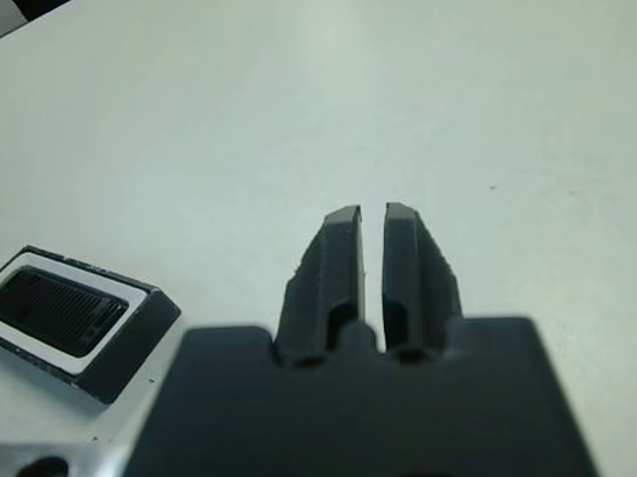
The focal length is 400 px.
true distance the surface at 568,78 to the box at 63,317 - 33.7 centimeters
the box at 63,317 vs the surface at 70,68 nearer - the box at 63,317
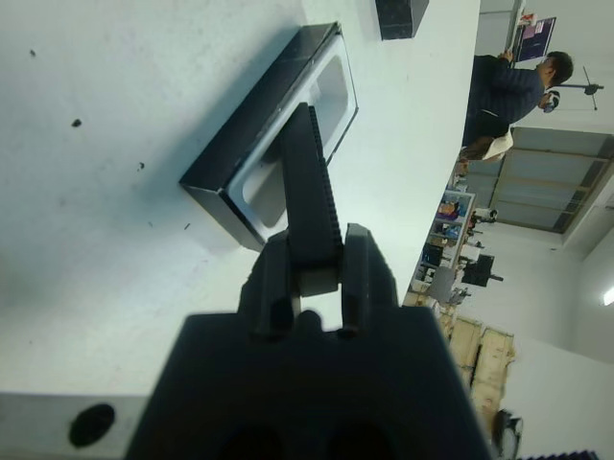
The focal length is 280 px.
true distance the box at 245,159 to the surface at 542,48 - 459.3 centimeters
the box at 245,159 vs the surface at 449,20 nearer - the box at 245,159
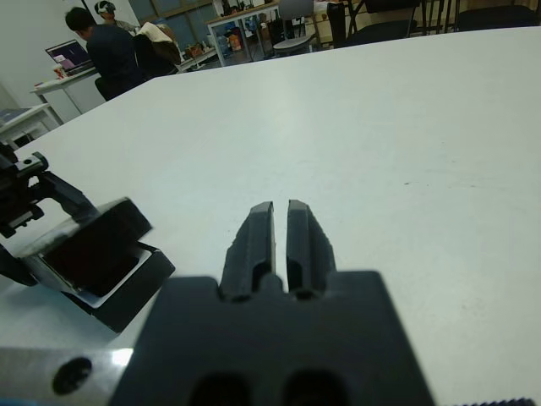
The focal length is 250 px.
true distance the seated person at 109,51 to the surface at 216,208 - 255.5 centimeters
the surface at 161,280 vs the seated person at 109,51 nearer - the surface at 161,280
